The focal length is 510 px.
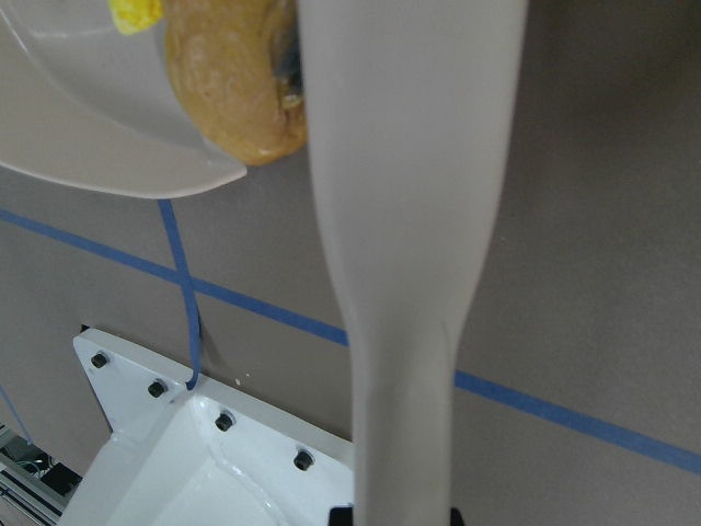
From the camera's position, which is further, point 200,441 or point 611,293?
point 200,441

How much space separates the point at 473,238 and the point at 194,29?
0.101m

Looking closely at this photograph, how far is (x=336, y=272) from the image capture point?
0.138 metres

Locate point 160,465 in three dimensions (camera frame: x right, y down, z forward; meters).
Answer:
(-0.119, 0.126, 0.314)

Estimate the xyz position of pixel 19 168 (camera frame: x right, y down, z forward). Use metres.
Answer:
(-0.145, -0.041, 0.220)

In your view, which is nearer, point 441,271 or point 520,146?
point 441,271

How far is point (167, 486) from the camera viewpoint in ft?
1.067

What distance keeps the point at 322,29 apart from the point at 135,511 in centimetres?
30.4

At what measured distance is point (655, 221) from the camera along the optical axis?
5.93 inches

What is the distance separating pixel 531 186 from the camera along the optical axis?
164 mm

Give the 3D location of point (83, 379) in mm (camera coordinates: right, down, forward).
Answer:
(-246, 108, 463)

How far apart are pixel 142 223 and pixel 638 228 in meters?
0.243

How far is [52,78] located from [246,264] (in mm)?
130

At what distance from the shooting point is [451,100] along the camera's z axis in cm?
12.2

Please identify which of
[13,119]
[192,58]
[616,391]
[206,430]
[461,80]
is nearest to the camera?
[461,80]

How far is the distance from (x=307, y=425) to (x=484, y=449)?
0.361 ft

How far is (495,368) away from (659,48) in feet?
0.428

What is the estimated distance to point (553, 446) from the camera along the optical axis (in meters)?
0.217

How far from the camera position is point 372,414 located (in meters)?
0.131

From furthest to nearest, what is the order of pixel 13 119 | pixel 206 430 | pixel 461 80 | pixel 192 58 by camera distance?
pixel 206 430, pixel 13 119, pixel 192 58, pixel 461 80

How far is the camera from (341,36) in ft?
0.387

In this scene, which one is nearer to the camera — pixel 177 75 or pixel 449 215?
pixel 449 215

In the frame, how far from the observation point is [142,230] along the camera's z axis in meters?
0.289
